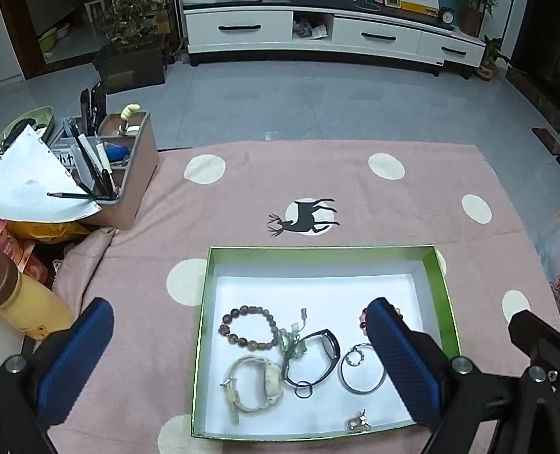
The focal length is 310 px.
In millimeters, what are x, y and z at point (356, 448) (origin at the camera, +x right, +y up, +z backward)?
(94, -248, -276)

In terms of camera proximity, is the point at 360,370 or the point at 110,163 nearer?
the point at 360,370

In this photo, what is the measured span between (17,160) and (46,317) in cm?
24.9

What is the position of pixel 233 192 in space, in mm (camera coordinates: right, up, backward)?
(-72, 54, -481)

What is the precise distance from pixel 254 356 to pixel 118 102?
5.129 ft

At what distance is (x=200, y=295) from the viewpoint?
0.377 meters

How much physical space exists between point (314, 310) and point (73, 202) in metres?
0.340

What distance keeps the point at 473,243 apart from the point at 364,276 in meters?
0.223

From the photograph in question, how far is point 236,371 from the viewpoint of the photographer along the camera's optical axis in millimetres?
322

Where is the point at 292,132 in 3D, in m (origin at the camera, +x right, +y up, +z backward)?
(0.060, 0.402, -1.290)

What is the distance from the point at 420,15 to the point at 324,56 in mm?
767

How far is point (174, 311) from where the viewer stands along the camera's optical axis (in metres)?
0.360

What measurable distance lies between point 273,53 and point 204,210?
5.138 feet

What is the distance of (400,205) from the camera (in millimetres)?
488

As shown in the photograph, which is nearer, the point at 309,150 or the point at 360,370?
the point at 360,370

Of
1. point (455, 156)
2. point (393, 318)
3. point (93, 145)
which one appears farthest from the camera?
point (455, 156)

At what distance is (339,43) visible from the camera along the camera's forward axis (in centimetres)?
158.6

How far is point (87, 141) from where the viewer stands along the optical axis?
0.356m

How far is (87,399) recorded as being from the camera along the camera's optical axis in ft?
0.904

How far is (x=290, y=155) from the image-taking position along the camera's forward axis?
536 millimetres

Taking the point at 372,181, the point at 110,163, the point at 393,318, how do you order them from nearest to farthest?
the point at 393,318
the point at 110,163
the point at 372,181

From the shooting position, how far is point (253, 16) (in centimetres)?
140.2

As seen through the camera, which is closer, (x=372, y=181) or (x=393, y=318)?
(x=393, y=318)
